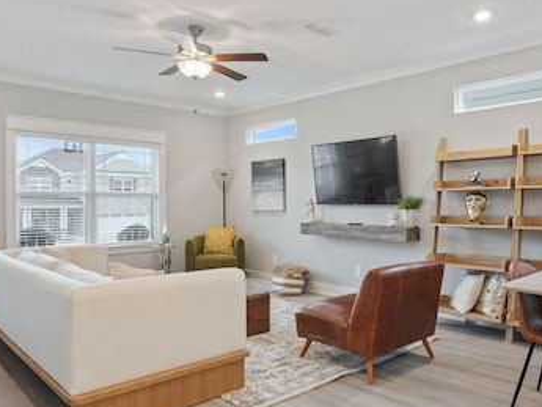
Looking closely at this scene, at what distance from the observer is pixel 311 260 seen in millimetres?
6421

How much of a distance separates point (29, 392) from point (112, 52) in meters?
3.31

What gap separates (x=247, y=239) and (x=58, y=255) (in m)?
3.10

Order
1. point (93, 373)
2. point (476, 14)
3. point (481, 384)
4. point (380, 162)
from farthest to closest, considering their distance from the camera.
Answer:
point (380, 162) → point (476, 14) → point (481, 384) → point (93, 373)

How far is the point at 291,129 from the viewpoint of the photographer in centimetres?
680

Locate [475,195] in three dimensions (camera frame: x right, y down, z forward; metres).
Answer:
(2.02, -0.08, 4.33)

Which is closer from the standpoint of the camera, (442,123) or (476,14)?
(476,14)

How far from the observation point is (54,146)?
6.47 m

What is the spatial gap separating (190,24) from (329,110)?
2.48 metres

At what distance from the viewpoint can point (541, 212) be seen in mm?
4001

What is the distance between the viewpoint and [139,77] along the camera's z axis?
603 cm

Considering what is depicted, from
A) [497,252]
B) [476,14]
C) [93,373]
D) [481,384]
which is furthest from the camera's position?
[497,252]

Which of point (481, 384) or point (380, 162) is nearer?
point (481, 384)

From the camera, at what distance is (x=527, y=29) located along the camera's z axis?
3900mm

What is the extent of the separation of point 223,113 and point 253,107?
0.68 m

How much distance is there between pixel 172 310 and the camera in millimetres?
2823

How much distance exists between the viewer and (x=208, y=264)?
6653 mm

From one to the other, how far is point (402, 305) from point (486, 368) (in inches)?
33.4

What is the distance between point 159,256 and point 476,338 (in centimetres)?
477

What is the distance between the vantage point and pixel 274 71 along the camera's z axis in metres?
5.57

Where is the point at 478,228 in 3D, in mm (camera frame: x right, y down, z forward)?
(2126, 256, 4480)

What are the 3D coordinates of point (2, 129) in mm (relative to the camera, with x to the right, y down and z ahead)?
(-3151, -886, 6039)

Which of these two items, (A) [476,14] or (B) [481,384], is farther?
(A) [476,14]
